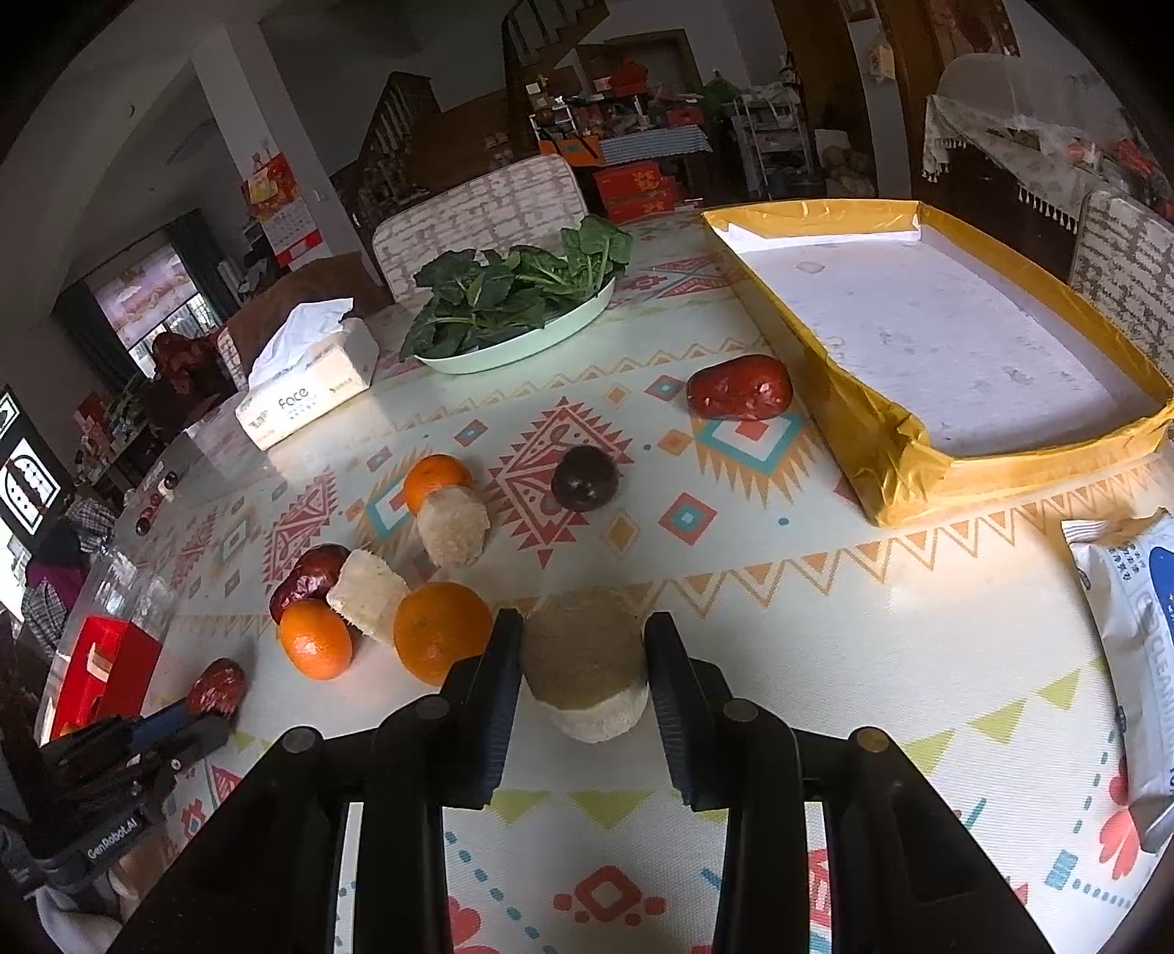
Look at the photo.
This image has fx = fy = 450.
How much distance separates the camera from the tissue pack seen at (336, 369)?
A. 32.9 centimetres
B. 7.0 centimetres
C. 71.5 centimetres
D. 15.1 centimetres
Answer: A
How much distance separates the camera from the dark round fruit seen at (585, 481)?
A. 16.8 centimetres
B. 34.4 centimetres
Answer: A
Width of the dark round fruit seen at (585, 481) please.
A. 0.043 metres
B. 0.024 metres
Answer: B
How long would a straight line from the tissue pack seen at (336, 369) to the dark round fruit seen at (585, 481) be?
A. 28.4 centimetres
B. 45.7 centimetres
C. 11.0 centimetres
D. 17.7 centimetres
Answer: A
